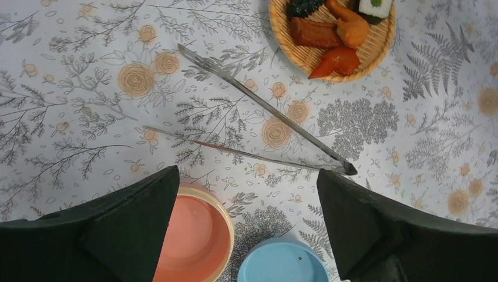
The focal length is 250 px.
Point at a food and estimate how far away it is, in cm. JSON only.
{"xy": [315, 34], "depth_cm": 31.2}
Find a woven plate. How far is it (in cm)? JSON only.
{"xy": [303, 55], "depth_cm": 31.9}
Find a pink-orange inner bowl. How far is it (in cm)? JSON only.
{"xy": [196, 245], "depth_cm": 31.3}
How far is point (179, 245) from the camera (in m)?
0.308
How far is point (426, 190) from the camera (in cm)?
38.8
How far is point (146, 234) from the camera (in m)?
0.109
